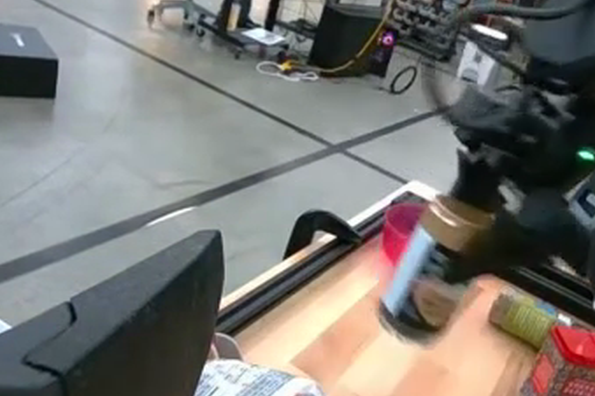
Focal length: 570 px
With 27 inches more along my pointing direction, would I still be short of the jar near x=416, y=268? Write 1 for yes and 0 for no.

0

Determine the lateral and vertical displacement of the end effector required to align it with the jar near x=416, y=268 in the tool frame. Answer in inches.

In the gripper frame, pointing the fingers straight at the jar near x=416, y=268 calls for a shift of 1.4 inches to the right and 7.0 inches down.

